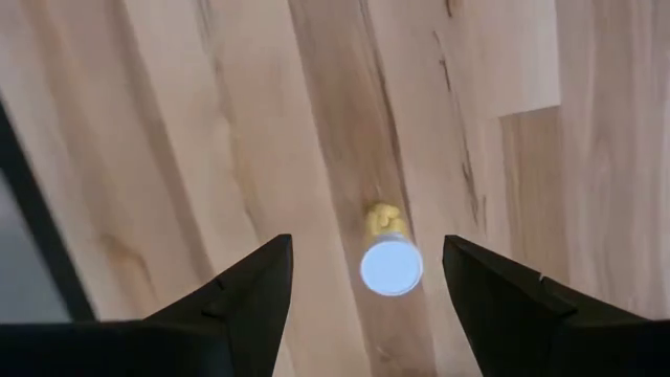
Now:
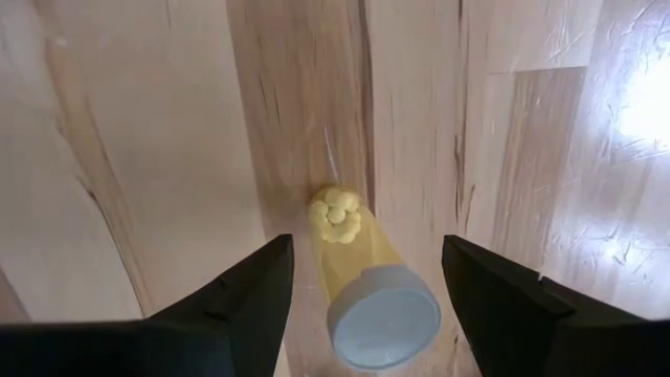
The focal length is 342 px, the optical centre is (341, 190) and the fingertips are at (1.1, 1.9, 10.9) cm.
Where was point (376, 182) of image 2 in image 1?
[409, 198]
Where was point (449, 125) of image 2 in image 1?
[456, 156]
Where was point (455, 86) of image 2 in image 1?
[455, 131]
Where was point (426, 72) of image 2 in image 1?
[433, 125]
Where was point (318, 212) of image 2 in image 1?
[372, 219]
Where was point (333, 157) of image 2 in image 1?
[378, 183]
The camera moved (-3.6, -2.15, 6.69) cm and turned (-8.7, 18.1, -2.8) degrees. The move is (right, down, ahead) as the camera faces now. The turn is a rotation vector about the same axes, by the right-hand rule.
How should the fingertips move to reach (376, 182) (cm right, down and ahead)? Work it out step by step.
Match in image 1: (409, 198)
Lens distortion: small
Without the rotation = (409, 198) rotated by (8.7, -18.1, 2.8) degrees = (301, 146)
Parallax in x = 301 - 376 = -75 px
Pixels from centre = 301 - 341 = -40 px
Depth = (focal length × move right - pixels from centre × move ahead) / parallax = (342 × (-3.6) - (-40) × 6.69) / (-75) = (-1231.2 - (-267.6)) / (-75) = -963.6 / (-75) = 12.8 cm
Right of the camera = (x - centre x) × depth / focal length = (376 - 341) × 12.8 / 342 = 1.3 cm
Down from the camera = (y - centre y) × depth / focal length = (182 - 190) × 12.8 / 342 = -0.3 cm
From the fingertips = (right, down, depth) - fingertips = (1.3, -0.3, 12.8) - (1.1, 1.9, 10.9) = (0.2, -2.2, 1.9) cm
Between the fingers? no
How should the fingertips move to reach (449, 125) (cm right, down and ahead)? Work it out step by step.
Match in image 1: (456, 156)
Lens distortion: small
Without the rotation = (456, 156) rotated by (8.7, -18.1, 2.8) degrees = (348, 108)
Parallax in x = 348 - 449 = -101 px
Pixels from centre = 348 - 341 = 7 px
Depth = (focal length × move right - pixels from centre × move ahead) / parallax = (342 × (-3.6) - 7 × 6.69) / (-101) = (-1231.2 - 46.83) / (-101) = -1278.03 / (-101) = 12.7 cm
Right of the camera = (x - centre x) × depth / focal length = (449 - 341) × 12.7 / 342 = 4.0 cm
Down from the camera = (y - centre y) × depth / focal length = (125 - 190) × 12.7 / 342 = -2.4 cm
From the fingertips = (right, down, depth) - fingertips = (4.0, -2.4, 12.7) - (1.1, 1.9, 10.9) = (2.9, -4.3, 1.8) cm
Between the fingers? no
